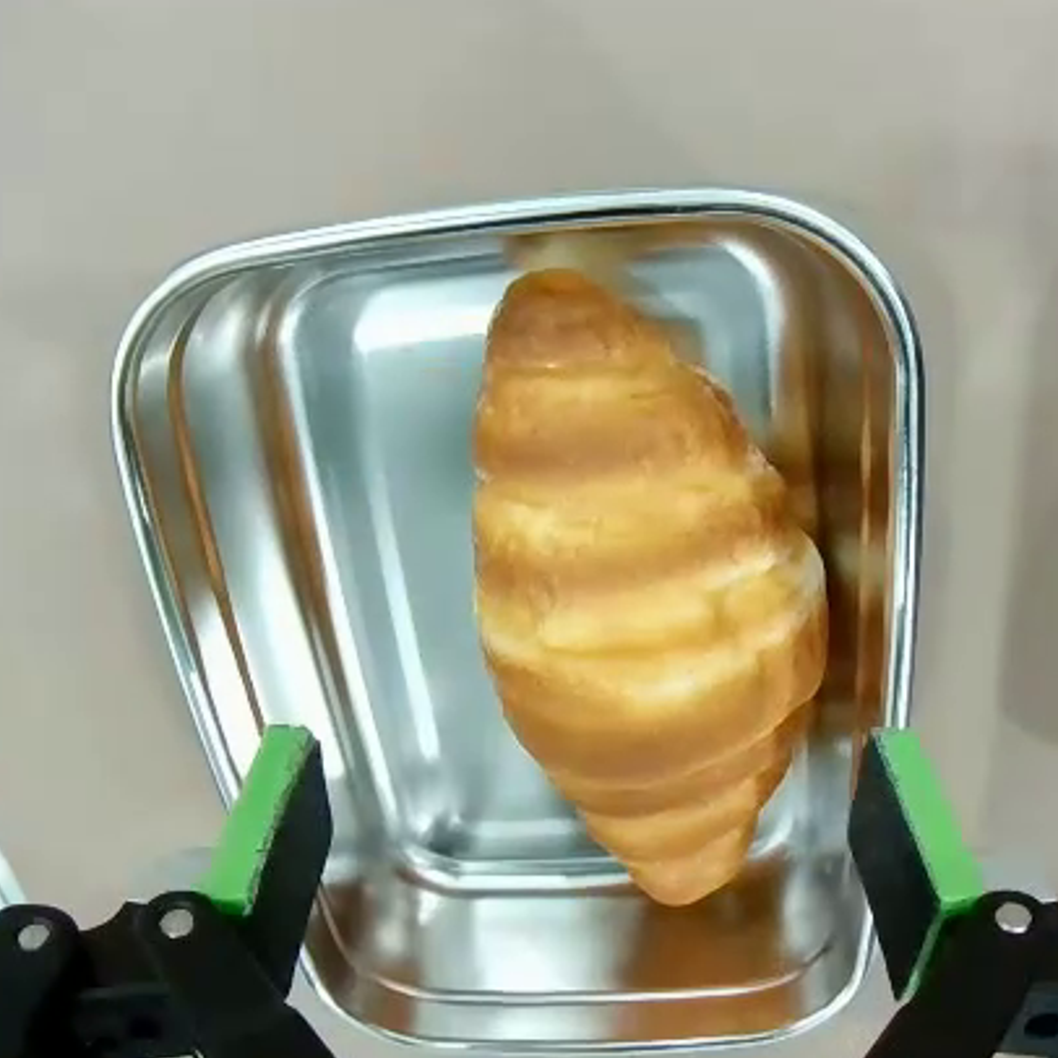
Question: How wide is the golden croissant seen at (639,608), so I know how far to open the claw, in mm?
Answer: around 67 millimeters

